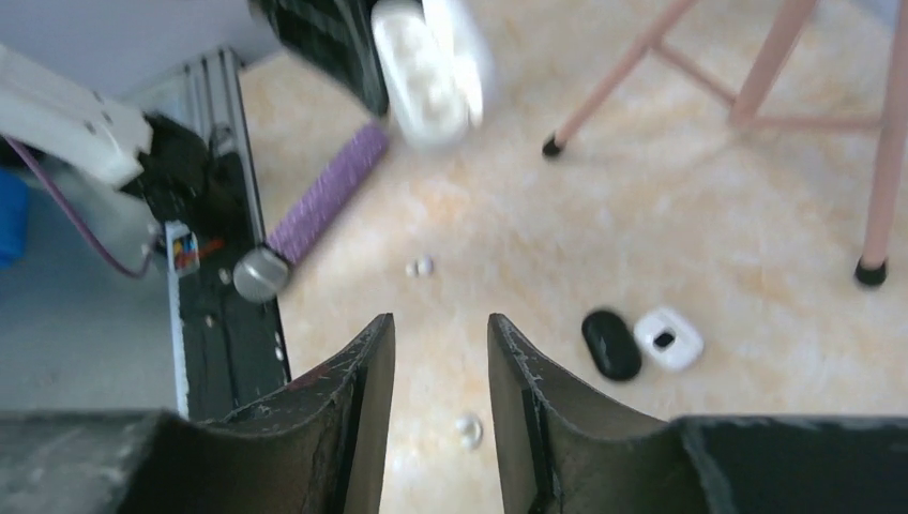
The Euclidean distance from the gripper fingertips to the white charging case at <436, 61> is 10cm.
